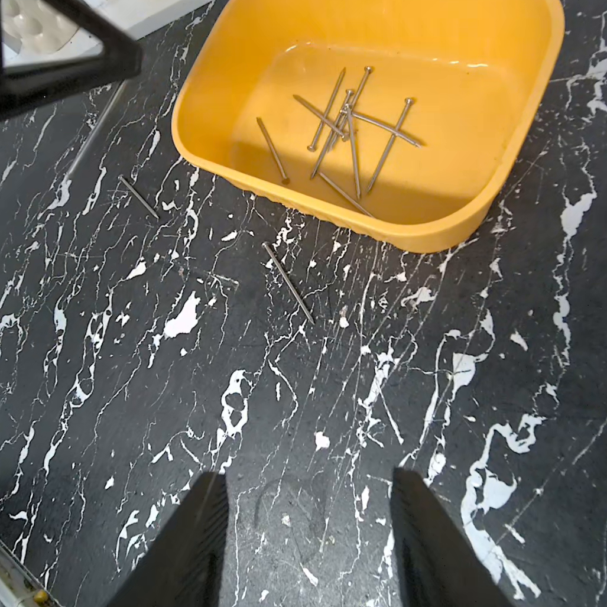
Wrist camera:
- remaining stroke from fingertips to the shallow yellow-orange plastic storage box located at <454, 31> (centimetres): 25.4
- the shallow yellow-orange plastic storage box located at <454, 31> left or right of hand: right
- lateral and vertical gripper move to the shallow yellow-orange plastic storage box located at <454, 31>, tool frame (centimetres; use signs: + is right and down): [9.9, -9.9]
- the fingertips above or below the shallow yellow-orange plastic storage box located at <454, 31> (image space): below
